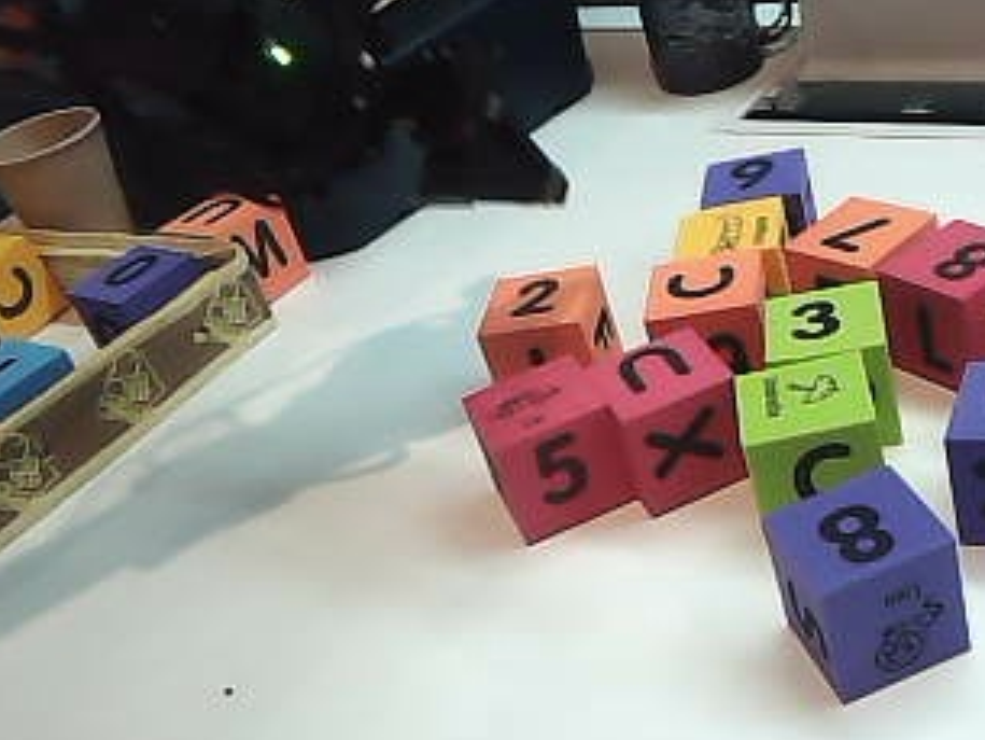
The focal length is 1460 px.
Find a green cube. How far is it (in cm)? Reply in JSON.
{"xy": [805, 415], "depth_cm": 55.5}
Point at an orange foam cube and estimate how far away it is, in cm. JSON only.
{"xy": [712, 295], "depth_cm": 64.2}
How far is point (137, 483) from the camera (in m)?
0.725
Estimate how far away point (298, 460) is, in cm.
70.8
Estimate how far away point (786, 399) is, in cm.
56.6
